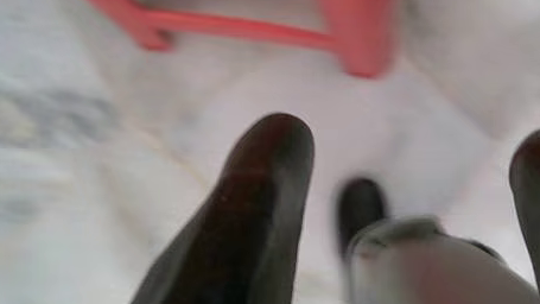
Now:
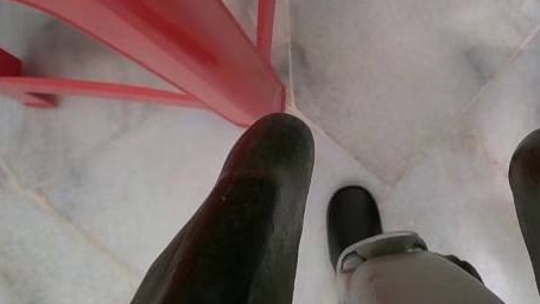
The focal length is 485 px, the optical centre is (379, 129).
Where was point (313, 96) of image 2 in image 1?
[423, 47]
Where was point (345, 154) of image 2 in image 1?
[454, 106]
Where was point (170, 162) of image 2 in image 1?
[281, 107]
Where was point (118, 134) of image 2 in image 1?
[231, 78]
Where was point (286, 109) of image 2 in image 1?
[396, 59]
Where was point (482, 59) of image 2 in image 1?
out of view
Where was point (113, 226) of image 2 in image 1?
hidden
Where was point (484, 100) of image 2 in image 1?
out of view
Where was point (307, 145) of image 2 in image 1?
on the gripper
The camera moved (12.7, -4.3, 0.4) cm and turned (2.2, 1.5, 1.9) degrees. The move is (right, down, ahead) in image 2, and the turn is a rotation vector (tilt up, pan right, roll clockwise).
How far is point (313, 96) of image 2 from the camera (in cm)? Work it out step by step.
In image 1: (423, 47)
Lens distortion: small
Corrected for the turn = (423, 47) rotated by (-2.2, -1.5, -1.9) degrees = (408, 65)
Disparity in x = 408 − 313 = 95 px
Pixels from centre = 408 − 379 = 29 px
Depth = (focal length × move right − pixels from centre × move ahead) ÷ disparity = (485 × 12.7 − 29 × 0.4) ÷ 95 = (6159.5 − 11.6) ÷ 95 = 6147.9 ÷ 95 = 64.7 cm
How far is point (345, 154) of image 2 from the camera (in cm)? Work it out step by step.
In image 1: (454, 106)
Lens distortion: small
Corrected for the turn = (454, 106) rotated by (-2.2, -1.5, -1.9) degrees = (440, 122)
Disparity in x = 440 − 345 = 95 px
Pixels from centre = 440 − 379 = 61 px
Depth = (focal length × move right − pixels from centre × move ahead) ÷ disparity = (485 × 12.7 − 61 × 0.4) ÷ 95 = (6159.5 − 24.4) ÷ 95 = 6135.1 ÷ 95 = 64.6 cm
